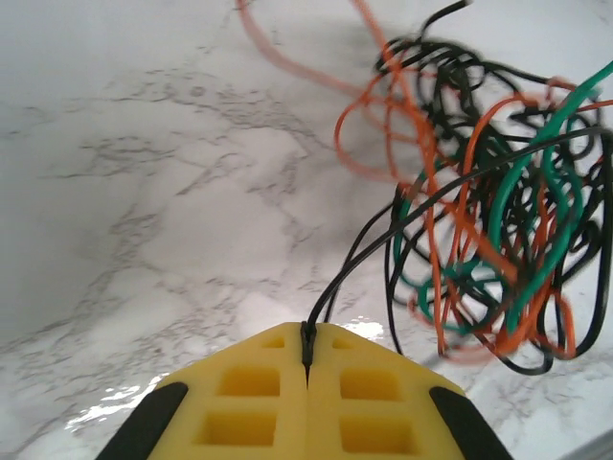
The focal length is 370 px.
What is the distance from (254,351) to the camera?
76 mm

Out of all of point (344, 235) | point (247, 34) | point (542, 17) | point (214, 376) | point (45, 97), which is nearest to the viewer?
point (214, 376)

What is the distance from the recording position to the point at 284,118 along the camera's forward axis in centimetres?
16.1

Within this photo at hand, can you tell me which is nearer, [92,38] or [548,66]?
[92,38]

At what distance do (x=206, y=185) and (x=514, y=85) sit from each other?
7.23 inches

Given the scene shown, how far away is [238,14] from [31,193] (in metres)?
0.103

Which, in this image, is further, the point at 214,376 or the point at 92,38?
the point at 92,38

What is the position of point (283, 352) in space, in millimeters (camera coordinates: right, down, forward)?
(-4, 25, 76)

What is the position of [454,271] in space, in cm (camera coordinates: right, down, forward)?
(5.6, 1.6, 13.9)

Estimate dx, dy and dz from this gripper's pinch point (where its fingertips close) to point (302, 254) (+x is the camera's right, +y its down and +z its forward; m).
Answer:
(-0.002, -0.019, 0.071)

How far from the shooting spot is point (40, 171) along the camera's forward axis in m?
0.127

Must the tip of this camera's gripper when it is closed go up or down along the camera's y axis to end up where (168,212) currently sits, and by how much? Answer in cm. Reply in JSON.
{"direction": "up", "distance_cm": 3.6}

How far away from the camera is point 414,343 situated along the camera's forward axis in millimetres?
194

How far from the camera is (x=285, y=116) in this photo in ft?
0.529

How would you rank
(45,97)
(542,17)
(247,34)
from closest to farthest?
(45,97) < (247,34) < (542,17)

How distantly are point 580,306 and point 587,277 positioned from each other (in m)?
0.020

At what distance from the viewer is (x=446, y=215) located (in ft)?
0.647

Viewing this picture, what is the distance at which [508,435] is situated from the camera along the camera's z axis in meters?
0.225

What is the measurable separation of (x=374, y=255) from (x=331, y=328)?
99 mm

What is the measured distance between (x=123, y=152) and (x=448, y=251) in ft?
0.532

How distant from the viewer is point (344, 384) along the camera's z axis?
0.244 ft

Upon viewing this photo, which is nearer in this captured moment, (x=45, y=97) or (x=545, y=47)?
(x=45, y=97)

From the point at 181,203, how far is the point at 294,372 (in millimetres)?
97

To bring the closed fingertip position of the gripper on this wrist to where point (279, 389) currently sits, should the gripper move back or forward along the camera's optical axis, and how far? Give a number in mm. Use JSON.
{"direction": "back", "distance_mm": 30}

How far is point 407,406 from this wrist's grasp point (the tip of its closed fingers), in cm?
3.9

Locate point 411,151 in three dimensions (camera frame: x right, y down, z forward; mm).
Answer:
(54, -39, 188)

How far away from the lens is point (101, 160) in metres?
0.134
